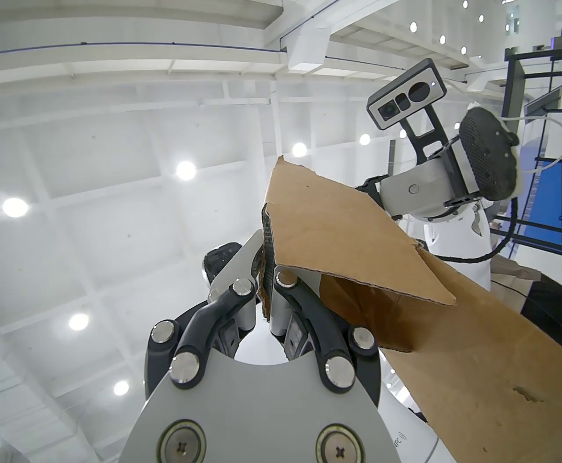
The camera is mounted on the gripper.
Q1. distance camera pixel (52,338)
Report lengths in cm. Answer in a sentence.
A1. Pixel (52,338) appears at a camera distance of 327.0 cm.

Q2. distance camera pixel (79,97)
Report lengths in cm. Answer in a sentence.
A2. Pixel (79,97) appears at a camera distance of 268.1 cm.

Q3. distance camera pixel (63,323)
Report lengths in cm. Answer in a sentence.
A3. Pixel (63,323) appears at a camera distance of 327.9 cm.

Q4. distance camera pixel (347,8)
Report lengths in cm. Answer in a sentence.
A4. Pixel (347,8) appears at a camera distance of 227.5 cm.

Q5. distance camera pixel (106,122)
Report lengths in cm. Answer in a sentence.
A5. Pixel (106,122) appears at a camera distance of 286.8 cm.

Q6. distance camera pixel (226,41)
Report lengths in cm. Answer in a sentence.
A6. Pixel (226,41) appears at a camera distance of 295.4 cm.

